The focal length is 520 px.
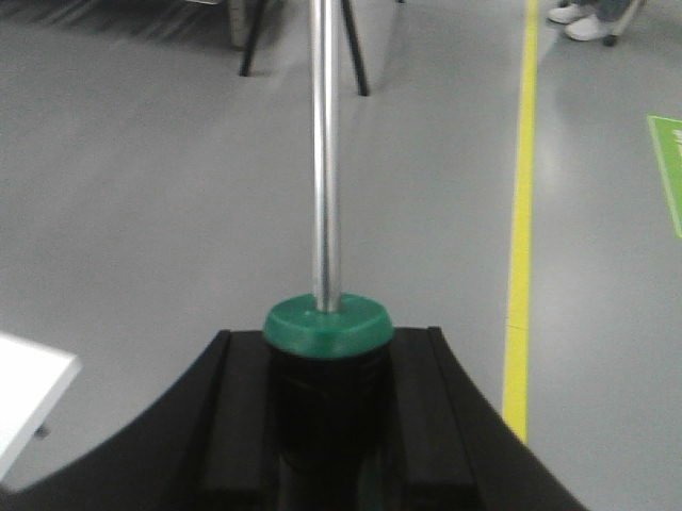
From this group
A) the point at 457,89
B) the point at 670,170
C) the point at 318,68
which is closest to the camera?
the point at 318,68

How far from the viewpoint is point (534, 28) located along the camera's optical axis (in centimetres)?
274.6

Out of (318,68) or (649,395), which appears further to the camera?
(649,395)

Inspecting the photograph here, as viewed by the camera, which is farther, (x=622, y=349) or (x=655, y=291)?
(x=655, y=291)

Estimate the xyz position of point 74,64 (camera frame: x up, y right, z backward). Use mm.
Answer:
(737, -1109, -2320)

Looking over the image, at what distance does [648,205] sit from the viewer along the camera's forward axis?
5.968 feet

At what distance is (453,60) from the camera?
2465 mm

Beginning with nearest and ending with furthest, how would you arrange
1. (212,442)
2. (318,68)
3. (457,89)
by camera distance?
(212,442) < (318,68) < (457,89)

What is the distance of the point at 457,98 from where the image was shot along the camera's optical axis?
2236 mm

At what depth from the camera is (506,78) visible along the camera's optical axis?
2369mm

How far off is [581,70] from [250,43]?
1.514 meters

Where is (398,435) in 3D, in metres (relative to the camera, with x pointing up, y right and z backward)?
(-0.031, 0.011, -0.080)

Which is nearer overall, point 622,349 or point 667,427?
point 667,427

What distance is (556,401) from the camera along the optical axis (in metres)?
1.286

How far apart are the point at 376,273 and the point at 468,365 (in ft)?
1.196

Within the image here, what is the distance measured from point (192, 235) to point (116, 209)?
0.279 metres

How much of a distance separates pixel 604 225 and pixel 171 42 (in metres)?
2.006

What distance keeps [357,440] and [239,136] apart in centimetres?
196.6

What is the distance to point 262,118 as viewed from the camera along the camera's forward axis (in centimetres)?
208.4

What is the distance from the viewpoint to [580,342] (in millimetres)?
1411

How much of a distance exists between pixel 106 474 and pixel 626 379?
5.026ft

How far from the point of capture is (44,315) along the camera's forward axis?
4.595ft

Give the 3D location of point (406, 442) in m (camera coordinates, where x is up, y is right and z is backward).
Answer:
(-0.030, 0.011, -0.076)
